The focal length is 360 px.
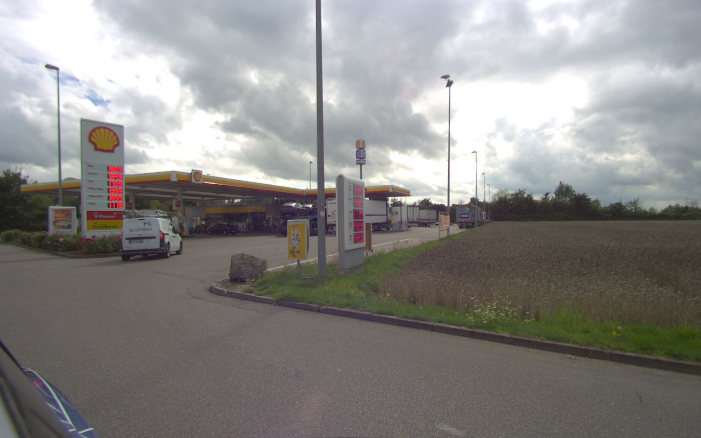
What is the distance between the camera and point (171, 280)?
9732 mm

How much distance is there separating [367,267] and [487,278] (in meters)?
3.38

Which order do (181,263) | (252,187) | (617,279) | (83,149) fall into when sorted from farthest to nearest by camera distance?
(252,187) > (83,149) > (181,263) > (617,279)

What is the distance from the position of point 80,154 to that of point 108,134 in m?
1.76

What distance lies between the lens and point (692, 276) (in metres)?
6.76

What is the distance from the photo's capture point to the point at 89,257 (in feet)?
58.6

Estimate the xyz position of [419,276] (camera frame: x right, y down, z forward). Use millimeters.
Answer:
(1572, 1205, 7657)

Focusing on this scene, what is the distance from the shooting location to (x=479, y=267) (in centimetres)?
863

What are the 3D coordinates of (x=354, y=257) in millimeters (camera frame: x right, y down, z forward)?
(264, 1079, 10210)

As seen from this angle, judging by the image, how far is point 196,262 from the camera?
14.2m

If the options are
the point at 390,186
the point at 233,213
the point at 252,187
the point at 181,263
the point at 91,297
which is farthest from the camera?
the point at 233,213

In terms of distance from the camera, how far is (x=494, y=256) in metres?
10.2

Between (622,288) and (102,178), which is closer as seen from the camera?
(622,288)

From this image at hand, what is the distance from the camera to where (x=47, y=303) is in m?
7.04

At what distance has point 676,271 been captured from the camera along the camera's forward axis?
25.0 ft

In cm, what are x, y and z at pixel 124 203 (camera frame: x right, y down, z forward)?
(-1279, -78, 2114)

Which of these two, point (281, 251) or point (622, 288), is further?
point (281, 251)

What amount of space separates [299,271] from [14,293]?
6.51 metres

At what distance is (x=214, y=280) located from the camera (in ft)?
32.6

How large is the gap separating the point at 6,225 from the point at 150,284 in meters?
64.8

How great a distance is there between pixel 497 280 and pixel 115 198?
21210 mm

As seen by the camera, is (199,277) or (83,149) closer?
(199,277)

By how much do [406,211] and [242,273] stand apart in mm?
60607
